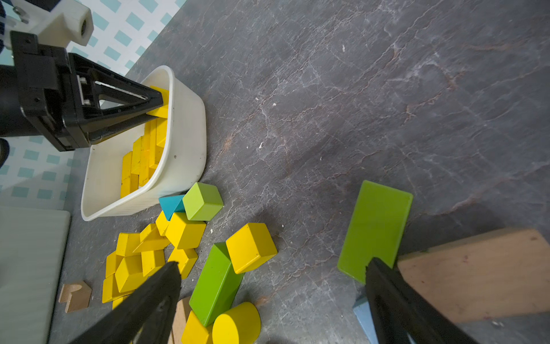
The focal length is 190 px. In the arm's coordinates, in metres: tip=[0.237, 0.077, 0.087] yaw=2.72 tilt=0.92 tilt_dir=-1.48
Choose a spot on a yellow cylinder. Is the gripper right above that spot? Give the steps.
Yellow cylinder: pixel (237, 326)
Where the gripper would land: (323, 259)
Gap right in the picture ≈ -0.065 m
Gap up in the picture ≈ -0.049 m
Picture right, in the arm's axes = (cos(yaw), sin(yaw)) = (cos(2.72), sin(2.72)) = (-0.912, 0.409)
Picture up, in the arm's axes = (-sin(yaw), cos(yaw)) = (-0.409, -0.912)
Move = gap right × picture right + gap up × picture up = -0.065 × (-0.912, 0.409) + (-0.049) × (-0.409, -0.912) = (0.079, 0.018) m
Target = tip + move = (0.237, 0.077) + (0.079, 0.018) = (0.316, 0.095) m
Distance to move = √(0.079² + 0.018²) = 0.081 m
Lined up (within 0.02 m)? 0.081 ≥ 0.02, so no
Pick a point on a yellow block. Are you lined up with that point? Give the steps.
Yellow block: pixel (251, 246)
Where the gripper would land: (323, 259)
Gap right in the picture ≈ -0.052 m
Gap up in the picture ≈ 0.008 m
Picture right, in the arm's axes = (cos(yaw), sin(yaw)) = (cos(2.72), sin(2.72)) = (-0.912, 0.409)
Picture up, in the arm's axes = (-sin(yaw), cos(yaw)) = (-0.409, -0.912)
Move = gap right × picture right + gap up × picture up = -0.052 × (-0.912, 0.409) + 0.008 × (-0.409, -0.912) = (0.044, -0.029) m
Target = tip + move = (0.237, 0.077) + (0.044, -0.029) = (0.281, 0.048) m
Distance to move = √(0.044² + (-0.029)²) = 0.053 m
Lined up (within 0.02 m)? 0.053 ≥ 0.02, so no
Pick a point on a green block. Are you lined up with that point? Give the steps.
Green block: pixel (382, 205)
Where the gripper would land: (323, 259)
Gap right in the picture ≈ 0.050 m
Gap up in the picture ≈ 0.035 m
Picture right, in the arm's axes = (cos(yaw), sin(yaw)) = (cos(2.72), sin(2.72)) = (-0.912, 0.409)
Picture up, in the arm's axes = (-sin(yaw), cos(yaw)) = (-0.409, -0.912)
Move = gap right × picture right + gap up × picture up = 0.050 × (-0.912, 0.409) + 0.035 × (-0.409, -0.912) = (-0.060, -0.011) m
Target = tip + move = (0.237, 0.077) + (-0.060, -0.011) = (0.177, 0.066) m
Distance to move = √((-0.060)² + (-0.011)²) = 0.061 m
Lined up (within 0.02 m)? 0.061 ≥ 0.02, so no
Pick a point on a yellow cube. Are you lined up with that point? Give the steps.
Yellow cube: pixel (186, 257)
Where the gripper would land: (323, 259)
Gap right in the picture ≈ -0.157 m
Gap up in the picture ≈ -0.008 m
Picture right, in the arm's axes = (cos(yaw), sin(yaw)) = (cos(2.72), sin(2.72)) = (-0.912, 0.409)
Picture up, in the arm's axes = (-sin(yaw), cos(yaw)) = (-0.409, -0.912)
Move = gap right × picture right + gap up × picture up = -0.157 × (-0.912, 0.409) + (-0.008) × (-0.409, -0.912) = (0.146, -0.057) m
Target = tip + move = (0.237, 0.077) + (0.146, -0.057) = (0.383, 0.020) m
Distance to move = √(0.146² + (-0.057)²) = 0.157 m
Lined up (within 0.02 m)? 0.157 ≥ 0.02, so no
